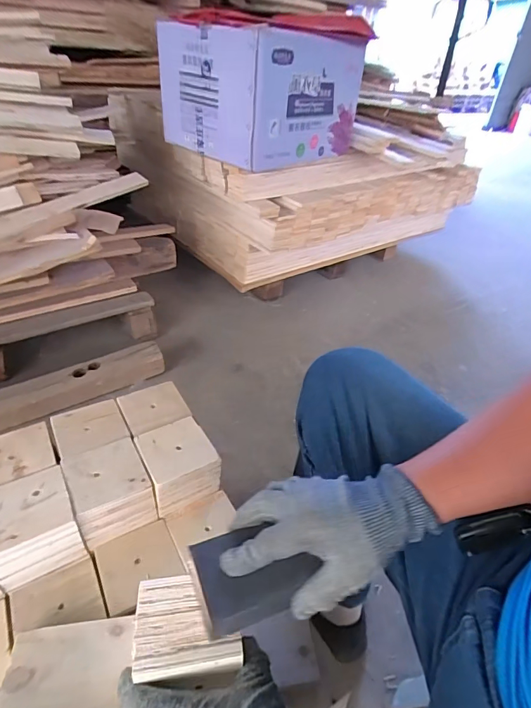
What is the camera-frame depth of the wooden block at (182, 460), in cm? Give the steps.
Opposite edges: (166, 425), (195, 501)
True span across the view ≈ 11.6 cm
Span in pixels = √((195 - 166)² + (501 - 425)²) = 81 px
Focal length ≈ 400 px
Distance from the camera = focal length × true span / span in pixels = 400 × 11.6 / 81 = 57.3 cm
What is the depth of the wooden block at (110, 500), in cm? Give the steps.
Opposite edges: (90, 450), (126, 533)
True span across the view ≈ 12.0 cm
Span in pixels = √((126 - 90)² + (533 - 450)²) = 90 px
Distance from the camera = focal length × true span / span in pixels = 400 × 12.0 / 90 = 53.3 cm
